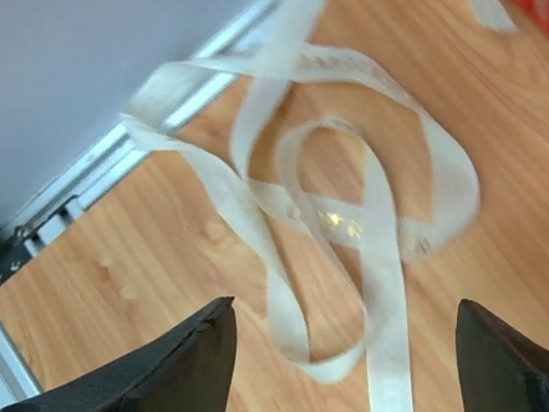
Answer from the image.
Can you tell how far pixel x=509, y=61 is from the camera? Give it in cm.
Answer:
About 29.3 centimeters from the camera.
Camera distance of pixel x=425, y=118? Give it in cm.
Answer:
Estimated at 30.0 centimeters.
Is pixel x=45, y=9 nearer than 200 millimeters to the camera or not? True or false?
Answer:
False.
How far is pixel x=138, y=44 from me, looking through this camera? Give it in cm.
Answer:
Looks like 35.8 centimeters.
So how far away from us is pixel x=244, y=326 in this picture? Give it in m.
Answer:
I'd say 0.336 meters.
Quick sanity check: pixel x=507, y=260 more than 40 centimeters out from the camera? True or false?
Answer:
False.
